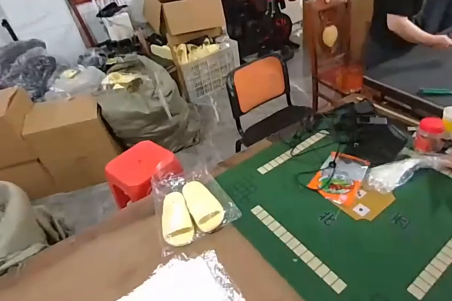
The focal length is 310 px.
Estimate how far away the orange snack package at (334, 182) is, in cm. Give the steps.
Edge pixels: (353, 156), (326, 200)
Actual size ≈ 19.9 cm
Size in the image = √((353 − 326)² + (200 − 156)²) = 52 px
Distance from the camera = focal length × actual size / size in the image = 310 × 19.9 / 52 = 118.6 cm
